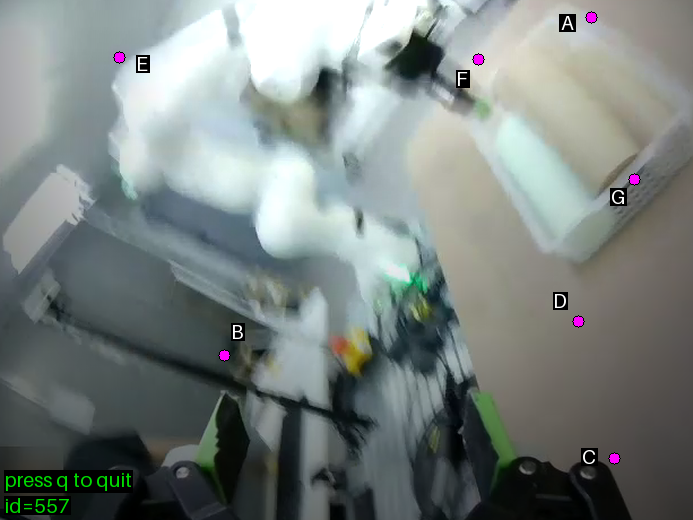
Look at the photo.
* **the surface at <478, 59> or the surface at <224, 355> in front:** surface at <478, 59>
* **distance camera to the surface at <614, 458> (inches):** 10.3
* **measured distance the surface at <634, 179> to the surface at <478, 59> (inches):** 25.4
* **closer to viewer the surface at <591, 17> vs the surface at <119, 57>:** surface at <591, 17>
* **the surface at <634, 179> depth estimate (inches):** 11.6
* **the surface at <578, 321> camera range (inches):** 14.3
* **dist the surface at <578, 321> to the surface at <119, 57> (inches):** 138.9
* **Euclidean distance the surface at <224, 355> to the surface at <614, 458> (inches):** 126.5
